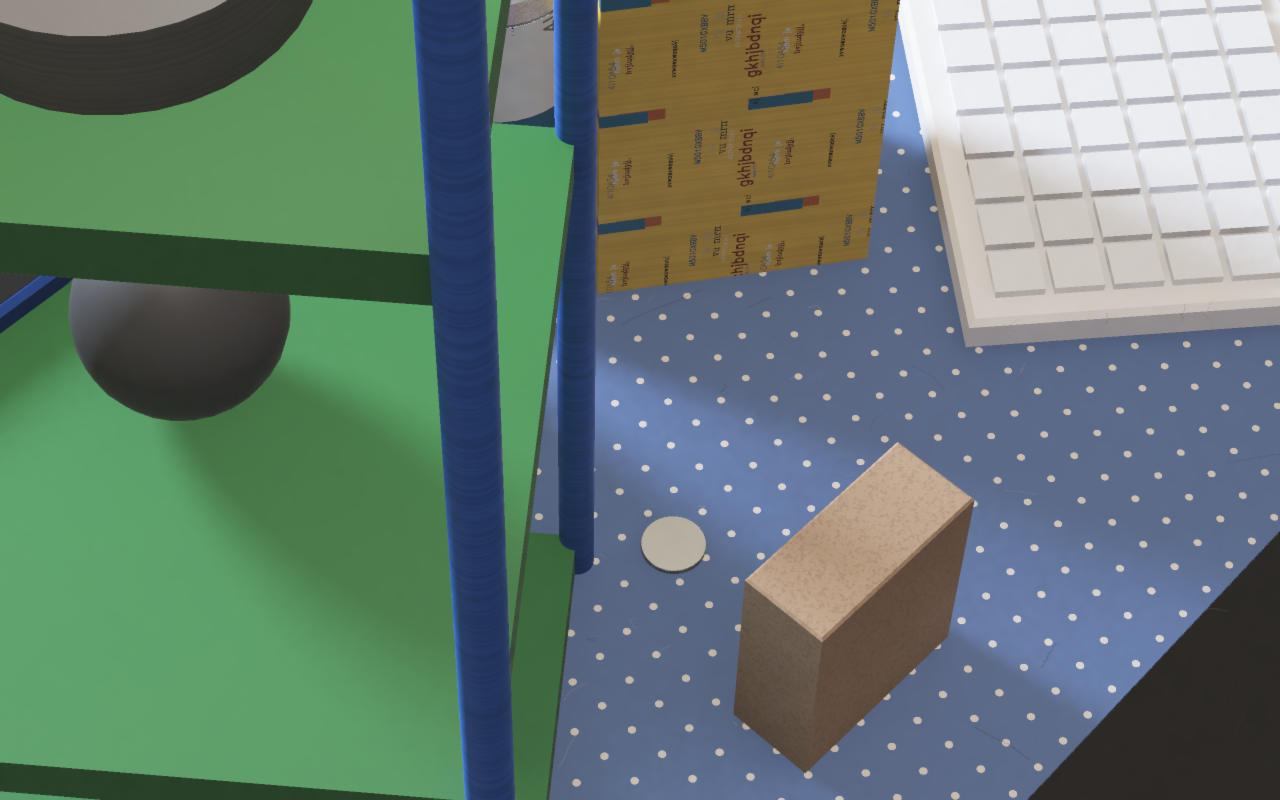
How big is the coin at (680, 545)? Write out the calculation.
Physical size: about 1.9 cm
Edges: (641, 545), (705, 545)
Size in pixels = 705 - 641 = 64 px
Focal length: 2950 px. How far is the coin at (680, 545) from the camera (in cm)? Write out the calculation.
Depth = focal length * physical size / size in pixels = 2950 * 1.9 / 64 = 87.6 cm
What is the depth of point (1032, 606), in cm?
87.7
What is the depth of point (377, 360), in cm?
68.2
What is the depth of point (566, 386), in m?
0.804
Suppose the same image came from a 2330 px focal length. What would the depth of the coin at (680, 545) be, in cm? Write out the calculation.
Depth = focal length * physical size / size in pixels = 2330 * 1.9 / 64 = 69.2 cm
